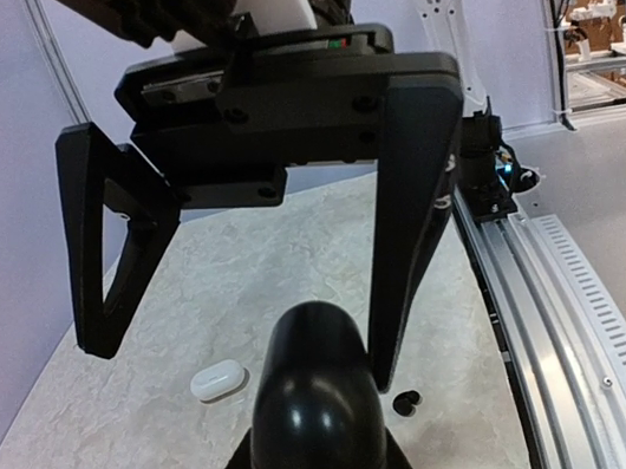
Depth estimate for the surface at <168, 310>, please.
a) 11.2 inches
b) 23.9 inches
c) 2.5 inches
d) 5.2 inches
b

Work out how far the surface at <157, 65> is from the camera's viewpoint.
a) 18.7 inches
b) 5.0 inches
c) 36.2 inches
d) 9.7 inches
b

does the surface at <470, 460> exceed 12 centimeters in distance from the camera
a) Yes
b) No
a

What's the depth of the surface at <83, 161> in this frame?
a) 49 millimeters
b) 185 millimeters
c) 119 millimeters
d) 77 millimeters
c

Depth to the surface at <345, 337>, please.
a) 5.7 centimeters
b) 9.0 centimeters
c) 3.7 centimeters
b

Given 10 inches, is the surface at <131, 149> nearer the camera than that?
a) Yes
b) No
a

